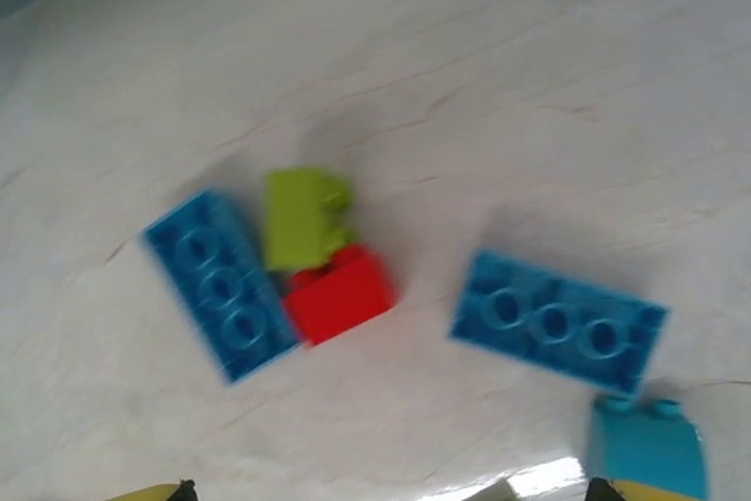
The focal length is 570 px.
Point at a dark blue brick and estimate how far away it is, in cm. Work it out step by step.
Position in the image: (223, 302)
Opposite edges: (183, 205), (272, 358)
Apparent size = sqrt((272 - 183)^2 + (358 - 205)^2) = 177 px
Physical size: about 6.2 cm
Depth = focal length * physical size / apparent size = 570 * 6.2 / 177 = 20.0 cm
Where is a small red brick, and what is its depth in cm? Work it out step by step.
Position in the image: (341, 295)
Opposite edges: (326, 268), (355, 326)
Apparent size = sqrt((355 - 326)^2 + (326 - 268)^2) = 65 px
Physical size: about 2.1 cm
Depth = focal length * physical size / apparent size = 570 * 2.1 / 65 = 18.4 cm
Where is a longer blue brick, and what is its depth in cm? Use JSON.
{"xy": [557, 320], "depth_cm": 18.2}
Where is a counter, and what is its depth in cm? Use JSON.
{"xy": [603, 111], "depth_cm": 19.2}
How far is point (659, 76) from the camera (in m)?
0.188
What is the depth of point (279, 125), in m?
0.210
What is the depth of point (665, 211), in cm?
19.3
